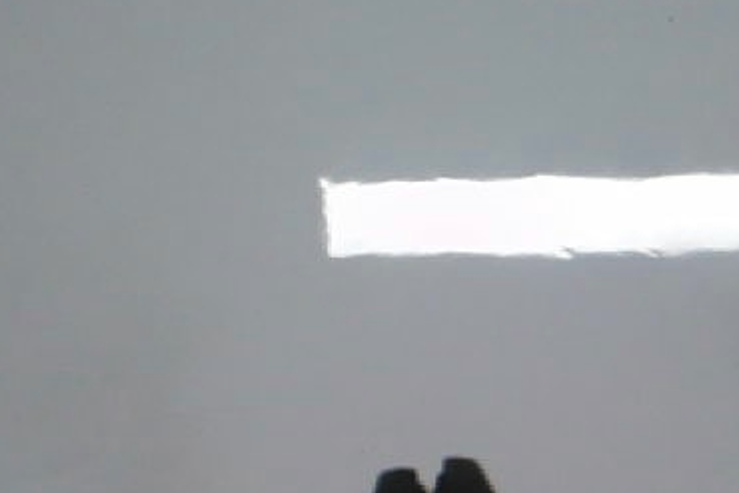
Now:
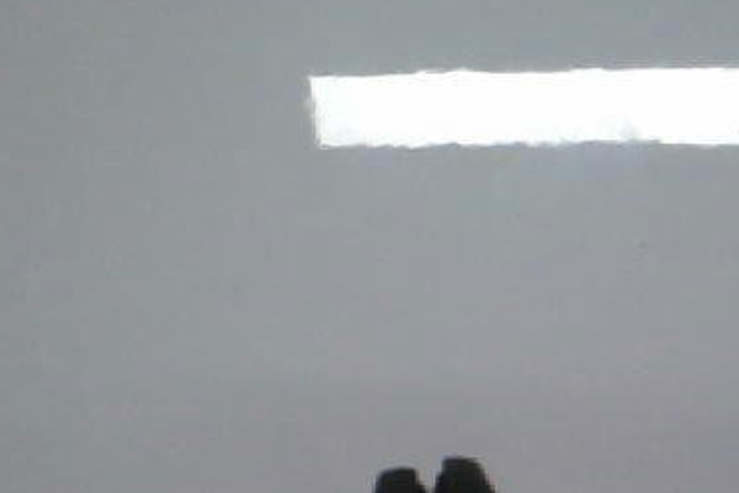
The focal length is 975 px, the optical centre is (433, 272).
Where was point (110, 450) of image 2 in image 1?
[74, 227]
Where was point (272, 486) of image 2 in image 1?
[258, 263]
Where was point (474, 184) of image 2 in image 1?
out of view
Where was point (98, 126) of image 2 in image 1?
out of view
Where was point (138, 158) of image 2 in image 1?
out of view
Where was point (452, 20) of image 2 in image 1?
out of view
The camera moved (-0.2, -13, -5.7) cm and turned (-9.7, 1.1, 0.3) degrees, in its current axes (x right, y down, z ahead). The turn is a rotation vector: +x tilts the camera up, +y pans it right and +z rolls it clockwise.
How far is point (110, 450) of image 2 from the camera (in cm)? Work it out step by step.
Match in image 1: (74, 227)
Lens distortion: small
Without the rotation = (74, 227) rotated by (9.7, -1.1, -0.3) degrees = (44, 60)
Parallax in y = 60 - 450 = -390 px
Pixels from centre = 60 - 272 = -212 px
Depth = (focal length * move down - pixels from centre * move ahead) / parallax = (975 * (-13) - (-212) * (-5.7)) / (-390) = (-12675 - 1208.4) / (-390) = -13883.4 / (-390) = 35.6 cm
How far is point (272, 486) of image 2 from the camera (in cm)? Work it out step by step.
Match in image 1: (258, 263)
Lens distortion: small
Without the rotation = (258, 263) rotated by (9.7, -1.1, -0.3) degrees = (235, 97)
Parallax in y = 97 - 486 = -389 px
Pixels from centre = 97 - 272 = -175 px
Depth = (focal length * move down - pixels from centre * move ahead) / parallax = (975 * (-13) - (-175) * (-5.7)) / (-389) = (-12675 - 997.5) / (-389) = -13672.5 / (-389) = 35.1 cm
